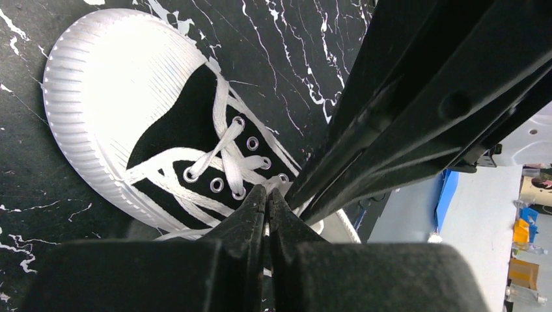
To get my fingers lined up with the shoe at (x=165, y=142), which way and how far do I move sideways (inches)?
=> left: 2.0
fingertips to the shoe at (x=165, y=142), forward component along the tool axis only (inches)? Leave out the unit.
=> 0.6
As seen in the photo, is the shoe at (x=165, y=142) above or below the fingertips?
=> above
